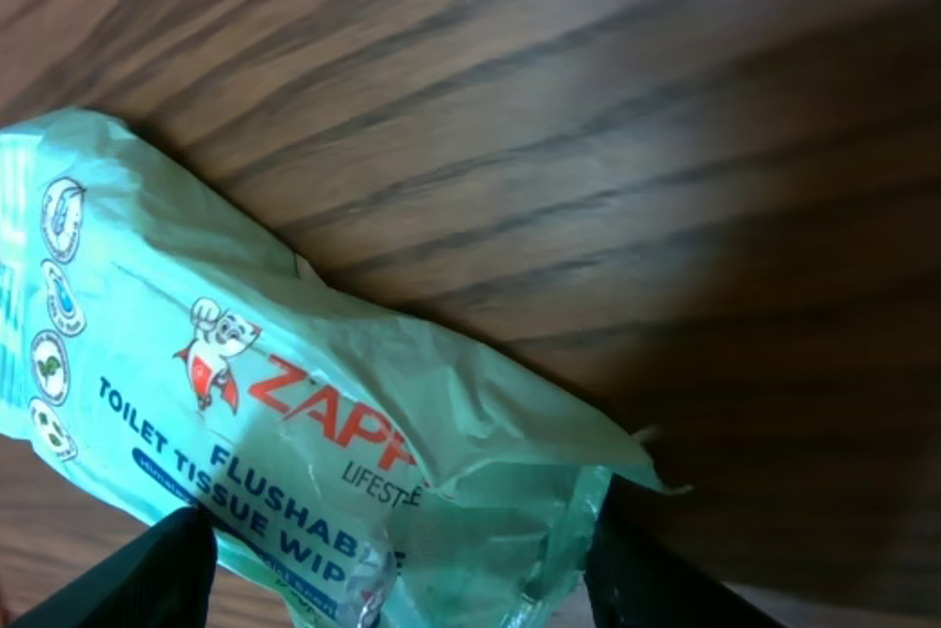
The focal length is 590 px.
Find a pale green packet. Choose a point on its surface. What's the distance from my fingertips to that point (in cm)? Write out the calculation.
Where the fingertips would meet: pixel (401, 540), depth ≈ 9.5 cm
Pale green packet: pixel (209, 383), depth ≈ 9.2 cm
Ahead = object depth - fingertip depth = 9.2 - 9.5 = -0.3 cm
Right of the fingertips ≈ -3.0 cm
Down from the fingertips ≈ -2.5 cm
Distance = √(ahead² + right² + down²) = √((-0.3)² + (-3.0)² + (-2.5)²) = 3.9 cm
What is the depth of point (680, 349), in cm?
8.4
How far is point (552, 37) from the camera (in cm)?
7.8
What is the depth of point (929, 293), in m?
0.070
